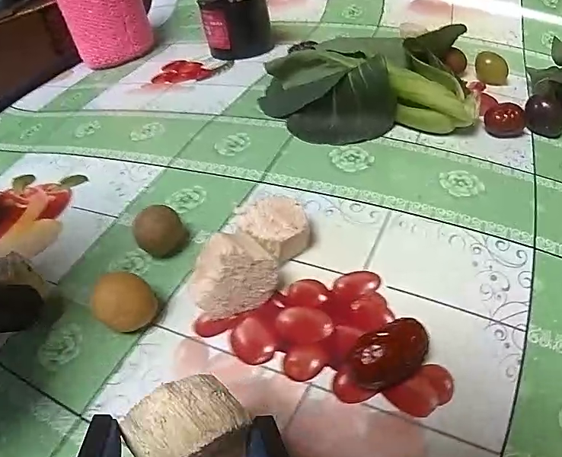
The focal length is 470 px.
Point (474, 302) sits 17 centimetres from the camera.
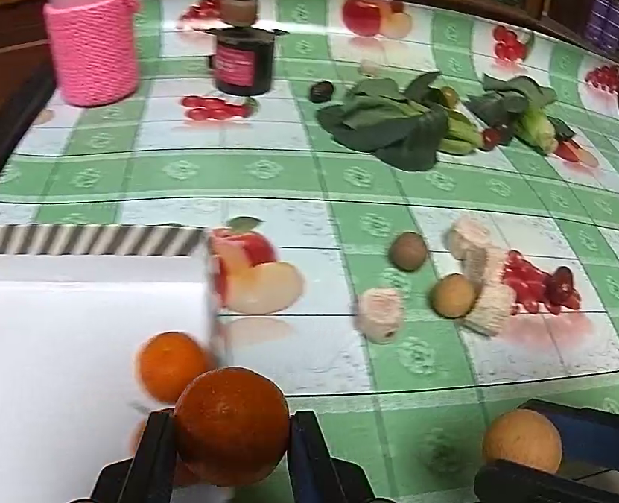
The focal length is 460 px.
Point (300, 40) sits 51 centimetres from the camera.
